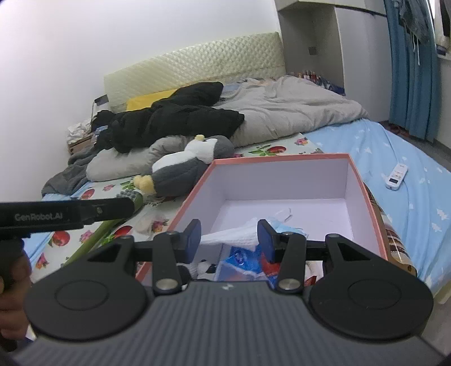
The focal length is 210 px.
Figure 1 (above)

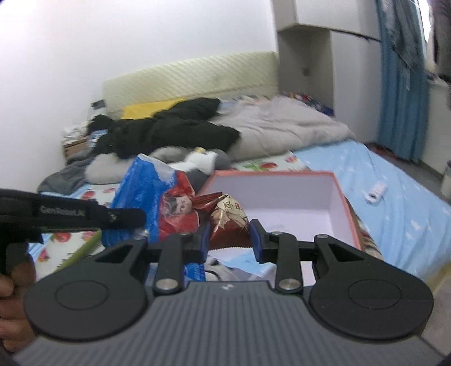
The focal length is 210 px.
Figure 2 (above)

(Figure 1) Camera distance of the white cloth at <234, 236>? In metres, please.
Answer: 0.29
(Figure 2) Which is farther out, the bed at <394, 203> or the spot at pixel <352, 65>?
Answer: spot at pixel <352, 65>
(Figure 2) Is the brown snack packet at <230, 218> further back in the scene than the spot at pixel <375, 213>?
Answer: Nope
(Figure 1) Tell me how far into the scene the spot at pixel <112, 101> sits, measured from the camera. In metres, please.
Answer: 1.89
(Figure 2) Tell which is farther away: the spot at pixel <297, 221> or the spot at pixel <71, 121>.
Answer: spot at pixel <71, 121>
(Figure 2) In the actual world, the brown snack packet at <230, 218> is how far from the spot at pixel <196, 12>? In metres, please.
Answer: 2.32
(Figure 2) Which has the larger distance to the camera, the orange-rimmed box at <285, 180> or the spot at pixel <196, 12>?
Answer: spot at pixel <196, 12>
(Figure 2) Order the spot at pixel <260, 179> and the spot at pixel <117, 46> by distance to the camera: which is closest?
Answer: spot at pixel <260, 179>
